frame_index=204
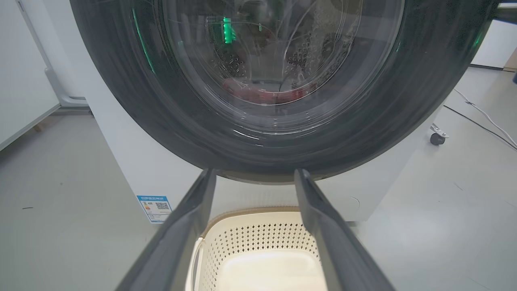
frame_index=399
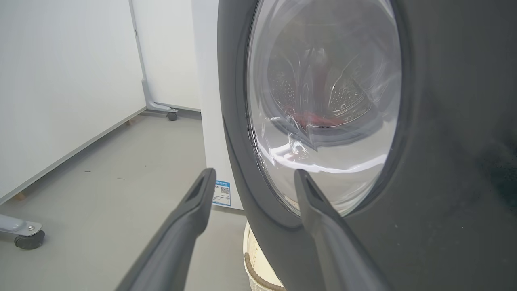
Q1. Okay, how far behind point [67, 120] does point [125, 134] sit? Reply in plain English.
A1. Roughly 26.3 cm.

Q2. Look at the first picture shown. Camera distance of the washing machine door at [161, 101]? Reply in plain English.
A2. 26.6 cm or so.

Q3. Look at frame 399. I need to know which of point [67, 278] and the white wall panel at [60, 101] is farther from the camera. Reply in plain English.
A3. My answer is the white wall panel at [60, 101].

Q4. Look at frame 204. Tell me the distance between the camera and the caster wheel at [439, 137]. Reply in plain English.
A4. Roughly 85.1 cm.

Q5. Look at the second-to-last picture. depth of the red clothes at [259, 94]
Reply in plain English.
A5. Maybe 33.7 cm.

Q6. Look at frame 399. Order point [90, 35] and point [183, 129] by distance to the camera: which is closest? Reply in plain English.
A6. Point [90, 35] is closer to the camera.

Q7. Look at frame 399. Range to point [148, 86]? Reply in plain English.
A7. The depth is 104.7 cm.

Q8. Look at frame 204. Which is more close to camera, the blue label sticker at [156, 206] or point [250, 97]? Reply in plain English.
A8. Point [250, 97] is nearer.

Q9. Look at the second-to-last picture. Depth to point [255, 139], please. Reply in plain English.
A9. That's 31.4 cm.

